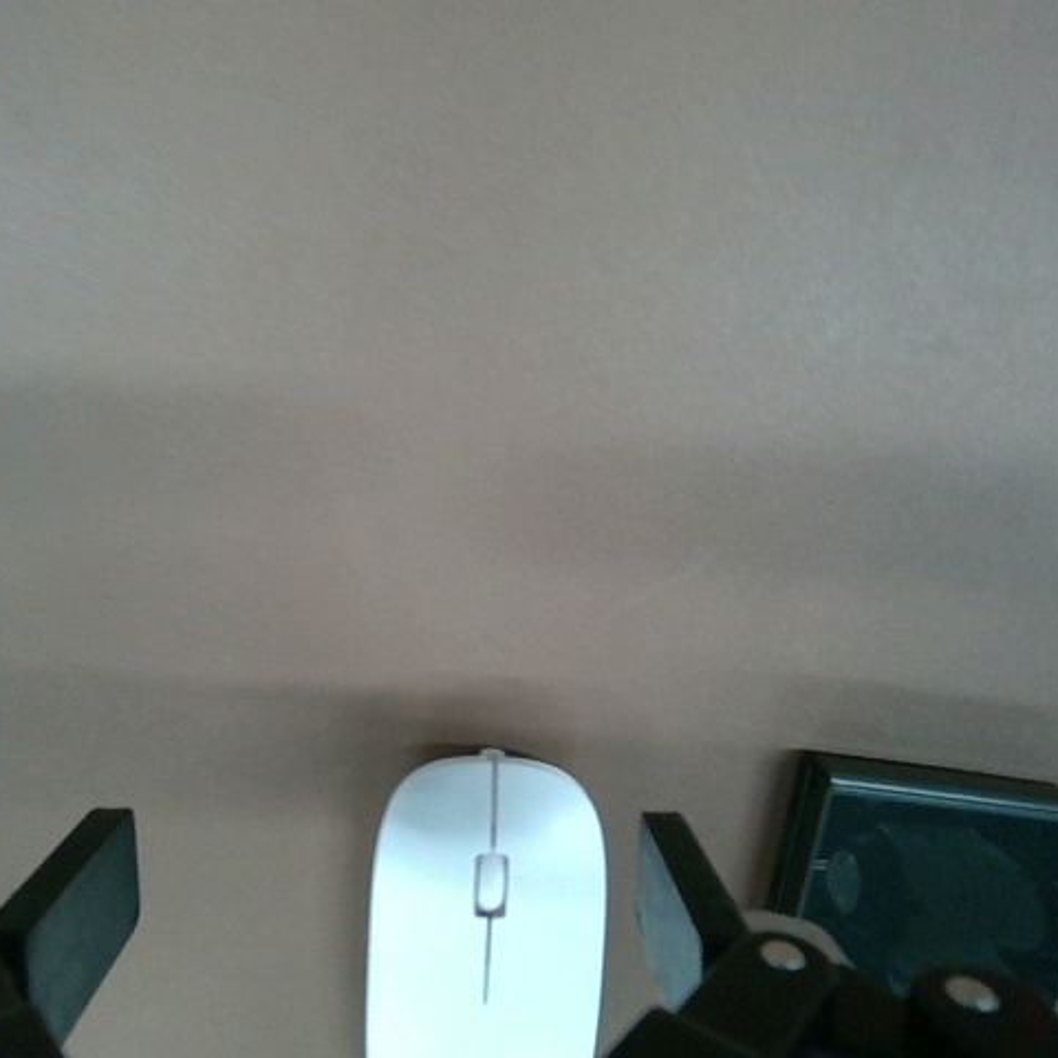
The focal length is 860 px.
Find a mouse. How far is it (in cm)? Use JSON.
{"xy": [486, 953], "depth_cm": 19.9}
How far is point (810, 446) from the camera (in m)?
0.198
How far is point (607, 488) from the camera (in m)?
0.201
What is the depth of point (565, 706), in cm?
21.2
